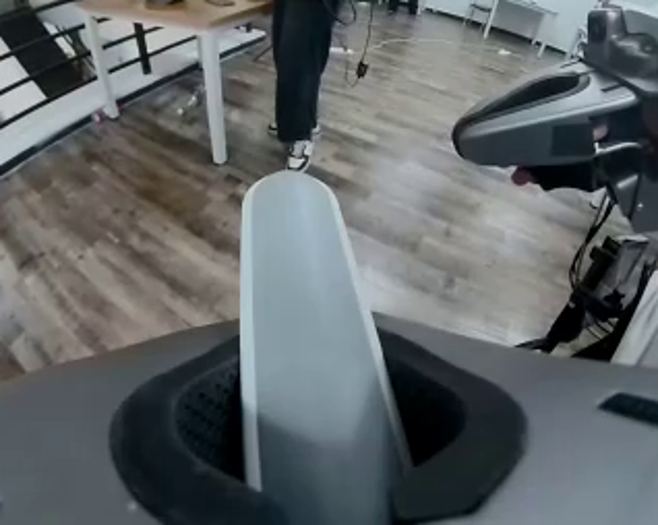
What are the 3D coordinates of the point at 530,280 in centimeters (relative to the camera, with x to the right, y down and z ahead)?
(92.3, 12.6, 136.3)

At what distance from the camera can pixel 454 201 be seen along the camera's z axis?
5.225 ft

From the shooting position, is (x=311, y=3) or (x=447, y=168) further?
(x=447, y=168)

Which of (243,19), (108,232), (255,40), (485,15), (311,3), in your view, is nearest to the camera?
(311,3)

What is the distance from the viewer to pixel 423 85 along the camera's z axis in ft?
7.857

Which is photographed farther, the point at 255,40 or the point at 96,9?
the point at 255,40

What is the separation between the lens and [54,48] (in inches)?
64.12

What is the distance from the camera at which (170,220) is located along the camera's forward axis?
1.284 metres

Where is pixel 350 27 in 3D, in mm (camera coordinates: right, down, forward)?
(325, -2926, 3188)

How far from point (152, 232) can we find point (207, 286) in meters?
0.372

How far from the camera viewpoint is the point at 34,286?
0.996 m

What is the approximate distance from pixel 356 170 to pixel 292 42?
767 mm

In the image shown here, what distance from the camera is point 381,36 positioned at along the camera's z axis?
3.142 meters

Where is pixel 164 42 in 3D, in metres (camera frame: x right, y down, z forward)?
(-1.401, -1.761, 1.945)

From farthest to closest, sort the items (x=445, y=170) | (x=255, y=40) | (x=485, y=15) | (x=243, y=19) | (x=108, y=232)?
(x=485, y=15)
(x=255, y=40)
(x=445, y=170)
(x=108, y=232)
(x=243, y=19)

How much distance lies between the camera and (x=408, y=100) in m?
2.195

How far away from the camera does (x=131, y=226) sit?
1.229 metres

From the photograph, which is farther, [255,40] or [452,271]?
[255,40]

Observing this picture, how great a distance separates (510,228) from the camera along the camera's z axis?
1529 millimetres

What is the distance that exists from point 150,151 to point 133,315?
3.141 feet

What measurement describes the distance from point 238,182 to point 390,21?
13.293ft

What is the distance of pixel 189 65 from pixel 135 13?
118.8 centimetres

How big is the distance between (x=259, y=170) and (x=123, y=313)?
0.920 metres
